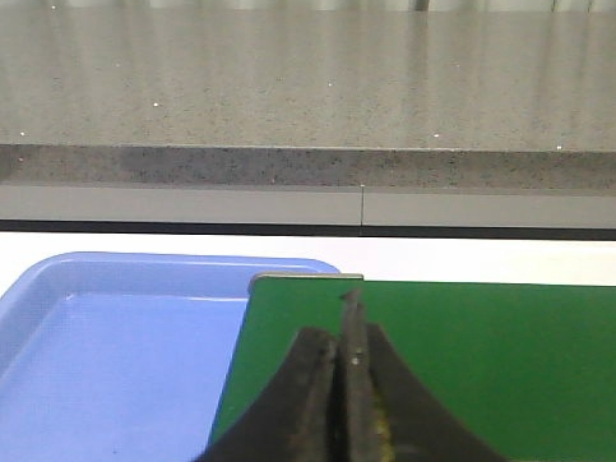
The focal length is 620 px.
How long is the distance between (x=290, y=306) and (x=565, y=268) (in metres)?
0.276

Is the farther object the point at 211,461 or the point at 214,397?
the point at 214,397

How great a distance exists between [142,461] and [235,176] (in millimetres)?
282

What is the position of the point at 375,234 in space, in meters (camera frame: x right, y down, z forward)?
(0.067, 0.003, 0.619)

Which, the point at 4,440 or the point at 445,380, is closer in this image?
the point at 445,380

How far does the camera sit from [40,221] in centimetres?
63.7

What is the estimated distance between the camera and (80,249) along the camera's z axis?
605mm

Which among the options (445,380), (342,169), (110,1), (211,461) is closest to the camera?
(211,461)

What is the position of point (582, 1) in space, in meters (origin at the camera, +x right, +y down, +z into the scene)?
(0.465, -0.389, 1.043)

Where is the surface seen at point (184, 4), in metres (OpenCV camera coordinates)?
(-0.215, -0.395, 1.103)

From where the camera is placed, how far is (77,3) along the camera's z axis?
111.6 centimetres

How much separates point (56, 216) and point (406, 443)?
0.616 metres

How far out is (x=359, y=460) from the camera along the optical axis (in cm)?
8.2

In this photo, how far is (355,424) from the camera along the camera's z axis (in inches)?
3.48

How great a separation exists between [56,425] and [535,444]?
293 mm

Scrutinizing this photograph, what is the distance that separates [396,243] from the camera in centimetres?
60.1

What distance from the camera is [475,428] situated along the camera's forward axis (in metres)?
0.317

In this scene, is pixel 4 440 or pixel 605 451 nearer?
pixel 605 451

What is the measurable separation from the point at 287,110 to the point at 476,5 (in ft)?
1.921

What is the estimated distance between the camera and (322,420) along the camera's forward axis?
9.0 cm

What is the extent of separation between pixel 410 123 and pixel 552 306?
0.907 ft

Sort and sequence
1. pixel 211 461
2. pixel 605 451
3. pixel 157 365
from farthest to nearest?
pixel 157 365 > pixel 605 451 > pixel 211 461

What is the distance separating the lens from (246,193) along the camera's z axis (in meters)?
0.603
